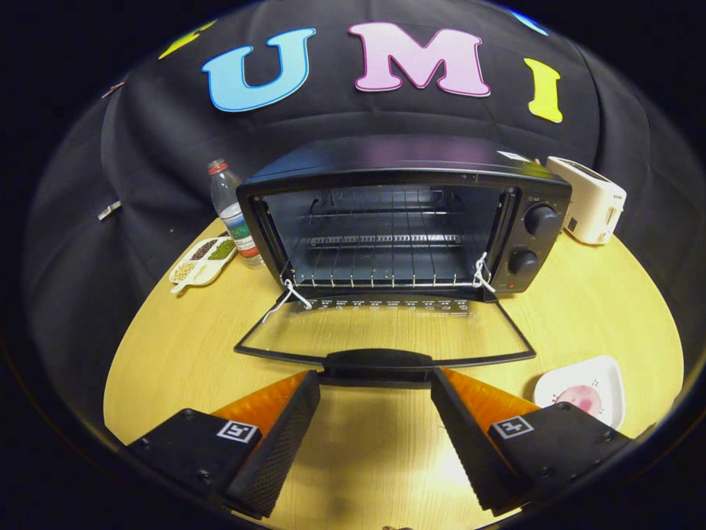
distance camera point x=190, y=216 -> Estimated at 26.3 inches.
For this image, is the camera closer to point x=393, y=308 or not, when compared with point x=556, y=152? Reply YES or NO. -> YES
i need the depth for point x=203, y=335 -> Roughly 12.9 inches.
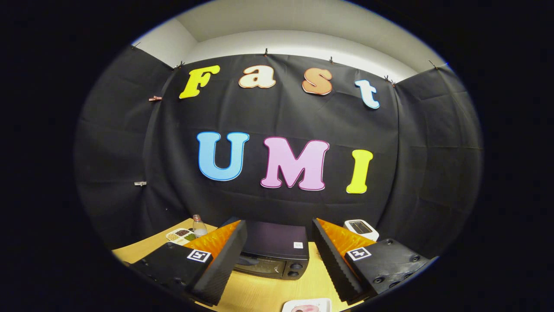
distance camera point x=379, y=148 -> Estimated at 30.3 inches.
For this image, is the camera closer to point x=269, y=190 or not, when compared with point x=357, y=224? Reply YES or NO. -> NO
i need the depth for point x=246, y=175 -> Roughly 30.1 inches.
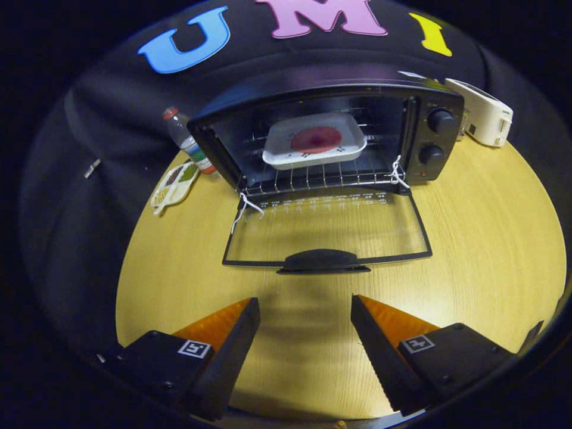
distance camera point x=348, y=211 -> Estimated at 11.6 inches.
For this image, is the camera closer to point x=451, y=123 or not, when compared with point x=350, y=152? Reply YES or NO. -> YES
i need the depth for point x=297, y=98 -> Roughly 6.5 inches.
